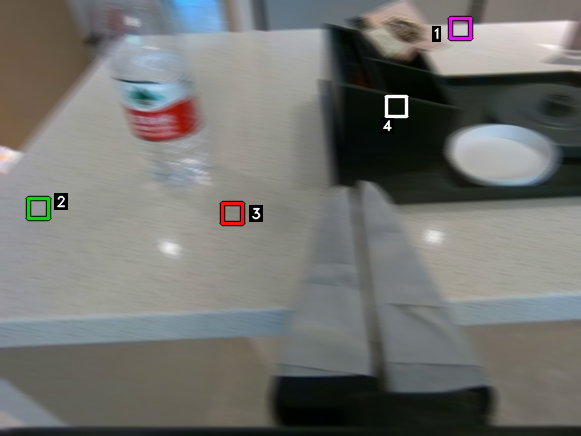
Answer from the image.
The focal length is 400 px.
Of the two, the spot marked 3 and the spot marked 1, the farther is the spot marked 1.
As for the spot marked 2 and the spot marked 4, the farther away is the spot marked 2.
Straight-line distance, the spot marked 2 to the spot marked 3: 0.201 m.
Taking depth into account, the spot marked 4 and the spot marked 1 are 0.482 m apart.
